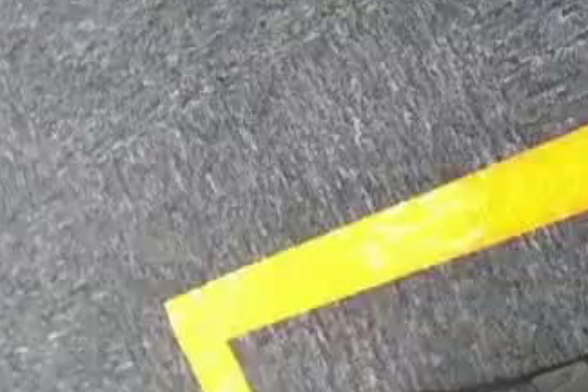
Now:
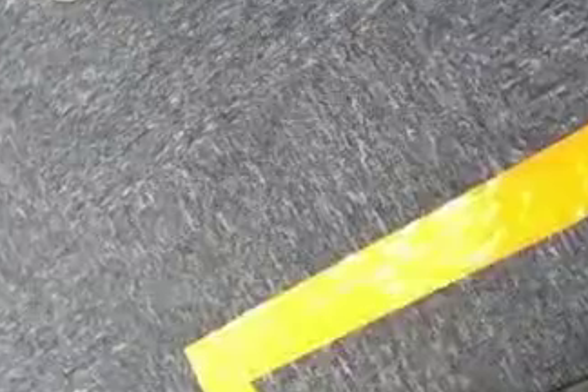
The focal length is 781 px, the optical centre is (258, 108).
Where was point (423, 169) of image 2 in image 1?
[416, 153]
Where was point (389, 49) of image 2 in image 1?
[393, 31]
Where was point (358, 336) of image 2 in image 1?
[336, 307]
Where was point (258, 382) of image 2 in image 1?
[234, 341]
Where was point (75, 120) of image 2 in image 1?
[70, 69]
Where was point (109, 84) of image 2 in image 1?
[108, 36]
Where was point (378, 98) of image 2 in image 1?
[378, 79]
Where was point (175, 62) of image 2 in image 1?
[176, 21]
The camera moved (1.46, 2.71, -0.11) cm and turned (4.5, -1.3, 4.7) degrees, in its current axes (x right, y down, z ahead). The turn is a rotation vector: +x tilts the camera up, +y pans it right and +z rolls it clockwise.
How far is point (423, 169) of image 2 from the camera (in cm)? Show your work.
In image 1: (416, 153)
Lens distortion: small
Without the rotation = (416, 153) rotated by (-4.5, 1.3, -4.7) degrees = (441, 201)
Parallax in y = 201 - 169 = 32 px
Pixels from centre = 201 - 108 = 93 px
Depth = (focal length × move down - pixels from centre × move ahead) / parallax = (781 × 2.71 - 93 × (-0.11)) / 32 = (2116.51 - (-10.23)) / 32 = 2126.74 / 32 = 66.5 cm
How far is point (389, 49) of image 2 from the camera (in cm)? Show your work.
In image 1: (393, 31)
Lens distortion: small
Without the rotation = (393, 31) rotated by (-4.5, 1.3, -4.7) degrees = (406, 81)
Parallax in y = 81 - 49 = 32 px
Pixels from centre = 81 - 108 = -27 px
Depth = (focal length × move down - pixels from centre × move ahead) / parallax = (781 × 2.71 - (-27) × (-0.11)) / 32 = (2116.51 - 2.97) / 32 = 2113.54 / 32 = 66.0 cm
